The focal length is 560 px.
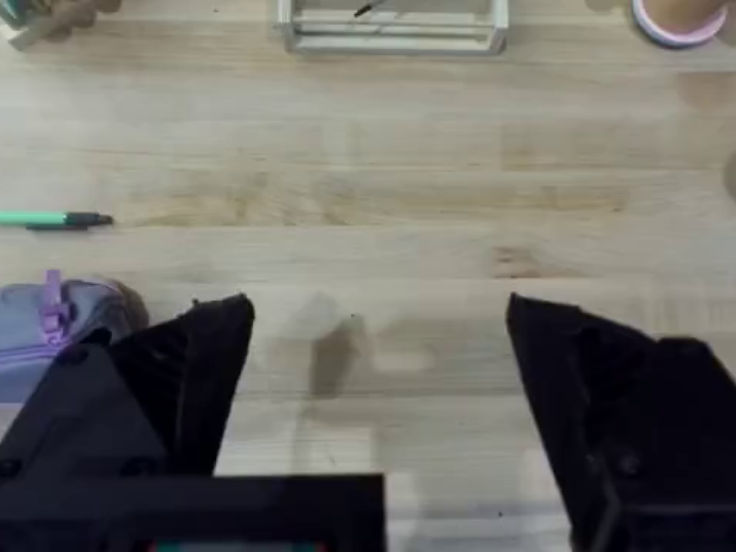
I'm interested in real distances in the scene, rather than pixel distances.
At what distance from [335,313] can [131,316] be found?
0.514ft

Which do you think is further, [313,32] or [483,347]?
[313,32]

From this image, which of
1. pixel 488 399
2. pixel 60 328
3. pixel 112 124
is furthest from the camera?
pixel 112 124

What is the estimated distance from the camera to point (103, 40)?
1.558 feet

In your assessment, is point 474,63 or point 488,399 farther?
point 474,63

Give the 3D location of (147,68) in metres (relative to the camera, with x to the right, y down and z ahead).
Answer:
(-0.184, -0.175, 0.471)

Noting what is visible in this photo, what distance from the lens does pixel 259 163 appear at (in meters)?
0.459

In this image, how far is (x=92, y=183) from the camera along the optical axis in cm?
45.3

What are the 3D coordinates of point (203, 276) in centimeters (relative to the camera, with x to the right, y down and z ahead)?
(-12.9, 0.1, 44.2)

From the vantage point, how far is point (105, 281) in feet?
1.435

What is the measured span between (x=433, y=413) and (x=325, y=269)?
0.139 m

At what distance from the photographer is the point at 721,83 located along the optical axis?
0.483m

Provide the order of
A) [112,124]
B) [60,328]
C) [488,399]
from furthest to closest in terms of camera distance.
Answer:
[112,124]
[488,399]
[60,328]

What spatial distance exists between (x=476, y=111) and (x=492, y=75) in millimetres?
37

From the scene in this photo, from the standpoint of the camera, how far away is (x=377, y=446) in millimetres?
424

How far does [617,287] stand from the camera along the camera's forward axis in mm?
450

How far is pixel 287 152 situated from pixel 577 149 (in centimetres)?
24.2

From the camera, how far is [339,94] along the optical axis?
0.472 metres

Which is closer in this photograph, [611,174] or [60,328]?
[60,328]

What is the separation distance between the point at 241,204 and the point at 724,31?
1.480 feet

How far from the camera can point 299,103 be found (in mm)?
469

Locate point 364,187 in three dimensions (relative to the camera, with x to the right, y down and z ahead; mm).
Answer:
(-3, -72, 458)

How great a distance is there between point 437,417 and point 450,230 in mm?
148
